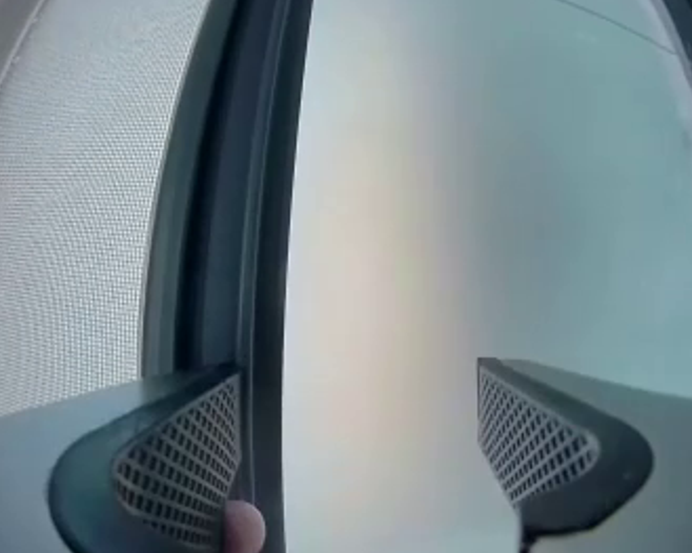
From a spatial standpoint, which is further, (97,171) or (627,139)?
(627,139)

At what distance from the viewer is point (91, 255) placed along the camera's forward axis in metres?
0.169

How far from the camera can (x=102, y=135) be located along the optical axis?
17.2 centimetres

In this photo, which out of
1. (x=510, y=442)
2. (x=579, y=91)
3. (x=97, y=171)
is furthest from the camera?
(x=579, y=91)

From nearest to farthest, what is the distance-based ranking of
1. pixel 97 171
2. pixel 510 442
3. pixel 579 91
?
pixel 510 442 < pixel 97 171 < pixel 579 91

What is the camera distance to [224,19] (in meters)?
0.097

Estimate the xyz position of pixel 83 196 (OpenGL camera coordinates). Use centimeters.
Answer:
(-17.2, 4.5, -17.0)

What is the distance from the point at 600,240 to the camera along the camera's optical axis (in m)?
0.199

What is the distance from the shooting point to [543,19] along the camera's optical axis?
0.678ft

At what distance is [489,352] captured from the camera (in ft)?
0.617

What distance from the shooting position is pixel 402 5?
7.63 inches

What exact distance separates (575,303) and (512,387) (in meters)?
0.168

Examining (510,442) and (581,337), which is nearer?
(510,442)

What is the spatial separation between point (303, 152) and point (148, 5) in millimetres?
194

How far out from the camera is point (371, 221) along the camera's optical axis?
0.606 ft

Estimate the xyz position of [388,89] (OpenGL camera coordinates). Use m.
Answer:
(0.028, 0.126, -0.189)

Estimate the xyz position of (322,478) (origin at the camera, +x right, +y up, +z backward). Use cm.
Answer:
(-1.4, -11.9, -17.6)

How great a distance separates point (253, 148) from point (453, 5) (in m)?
0.240

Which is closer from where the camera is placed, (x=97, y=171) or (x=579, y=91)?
(x=97, y=171)

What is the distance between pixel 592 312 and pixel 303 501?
0.746ft

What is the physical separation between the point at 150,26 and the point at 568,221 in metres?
0.352

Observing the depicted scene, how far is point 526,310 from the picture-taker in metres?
0.191

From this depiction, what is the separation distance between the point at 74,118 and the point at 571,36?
17.14 inches
